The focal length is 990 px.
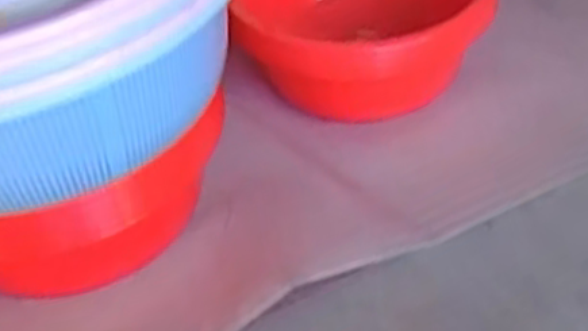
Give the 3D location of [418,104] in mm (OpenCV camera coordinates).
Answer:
(128, -63, 1020)

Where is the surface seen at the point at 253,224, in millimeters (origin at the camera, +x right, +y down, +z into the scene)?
(-38, 56, 937)

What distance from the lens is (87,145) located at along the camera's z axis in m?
0.718

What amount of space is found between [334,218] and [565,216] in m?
0.221

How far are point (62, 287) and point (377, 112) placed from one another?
35.2 centimetres

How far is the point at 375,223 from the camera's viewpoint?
93.6 cm

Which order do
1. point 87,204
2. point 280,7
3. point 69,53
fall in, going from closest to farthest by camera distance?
point 69,53 → point 87,204 → point 280,7

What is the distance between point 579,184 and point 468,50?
17.5 centimetres

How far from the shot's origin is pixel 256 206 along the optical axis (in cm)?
94.6

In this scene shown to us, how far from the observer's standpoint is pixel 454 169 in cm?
98.5

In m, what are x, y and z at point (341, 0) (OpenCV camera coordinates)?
(0.055, -0.192, 1.151)

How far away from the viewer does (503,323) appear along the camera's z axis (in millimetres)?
869

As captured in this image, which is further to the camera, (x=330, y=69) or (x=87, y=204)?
(x=330, y=69)

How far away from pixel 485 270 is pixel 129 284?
330mm

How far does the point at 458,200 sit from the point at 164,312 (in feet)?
0.992

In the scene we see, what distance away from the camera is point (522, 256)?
91.5cm

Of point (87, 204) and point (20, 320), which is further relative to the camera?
point (20, 320)

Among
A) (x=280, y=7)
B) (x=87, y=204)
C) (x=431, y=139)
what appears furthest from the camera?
(x=280, y=7)

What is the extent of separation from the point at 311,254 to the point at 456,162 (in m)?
0.184

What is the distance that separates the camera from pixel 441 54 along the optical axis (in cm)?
98.8

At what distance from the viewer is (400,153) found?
98.8 cm

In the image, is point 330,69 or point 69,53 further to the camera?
point 330,69

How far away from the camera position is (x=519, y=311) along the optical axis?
0.877 metres
